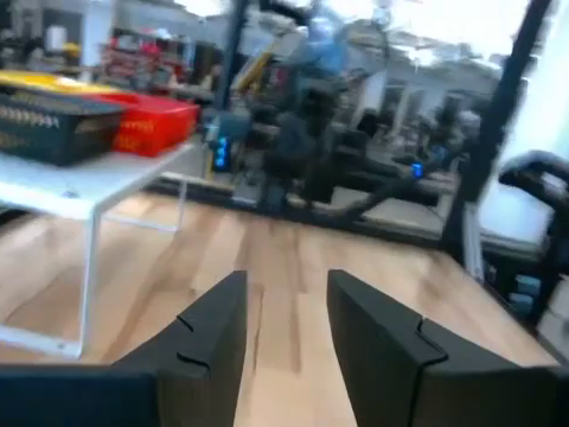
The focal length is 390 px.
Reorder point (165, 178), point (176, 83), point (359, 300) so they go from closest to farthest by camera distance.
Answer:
point (359, 300) → point (165, 178) → point (176, 83)

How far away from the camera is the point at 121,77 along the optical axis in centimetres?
340.0

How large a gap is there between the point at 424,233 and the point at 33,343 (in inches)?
27.73

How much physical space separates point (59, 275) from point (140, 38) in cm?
348.8

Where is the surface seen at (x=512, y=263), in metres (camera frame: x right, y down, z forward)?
(0.447, 0.099, 0.783)

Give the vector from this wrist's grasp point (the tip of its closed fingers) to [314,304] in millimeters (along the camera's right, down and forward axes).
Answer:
(35, 91, 365)

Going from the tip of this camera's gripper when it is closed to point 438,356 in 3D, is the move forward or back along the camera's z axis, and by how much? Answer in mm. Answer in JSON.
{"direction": "back", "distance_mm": 47}

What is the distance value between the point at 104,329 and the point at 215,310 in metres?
0.318

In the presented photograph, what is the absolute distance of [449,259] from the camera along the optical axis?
0.745 m

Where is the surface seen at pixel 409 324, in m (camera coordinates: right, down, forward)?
(0.024, 0.021, 0.075)

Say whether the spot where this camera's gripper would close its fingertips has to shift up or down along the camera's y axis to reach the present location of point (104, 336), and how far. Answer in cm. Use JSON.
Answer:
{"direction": "down", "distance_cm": 9.1}

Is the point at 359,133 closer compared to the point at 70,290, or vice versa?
the point at 70,290

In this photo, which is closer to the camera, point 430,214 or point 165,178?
point 165,178

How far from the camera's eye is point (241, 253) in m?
0.569

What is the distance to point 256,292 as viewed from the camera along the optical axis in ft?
1.537

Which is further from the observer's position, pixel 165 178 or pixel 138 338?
pixel 165 178

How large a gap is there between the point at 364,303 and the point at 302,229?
2.112 ft

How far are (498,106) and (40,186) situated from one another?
2.328ft

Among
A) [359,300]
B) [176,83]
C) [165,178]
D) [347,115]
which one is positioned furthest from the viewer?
[176,83]

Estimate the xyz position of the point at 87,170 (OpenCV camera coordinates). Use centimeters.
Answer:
(-18.0, -3.9, 33.7)

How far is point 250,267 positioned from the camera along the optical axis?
52.9cm

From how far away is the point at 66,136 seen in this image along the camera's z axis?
0.312 meters

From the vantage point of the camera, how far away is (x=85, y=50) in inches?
129.89

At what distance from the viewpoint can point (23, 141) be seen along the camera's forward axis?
31.6 centimetres

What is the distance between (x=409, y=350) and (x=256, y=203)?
697 mm

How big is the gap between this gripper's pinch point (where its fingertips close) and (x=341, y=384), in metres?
0.278

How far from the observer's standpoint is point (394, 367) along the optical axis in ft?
0.231
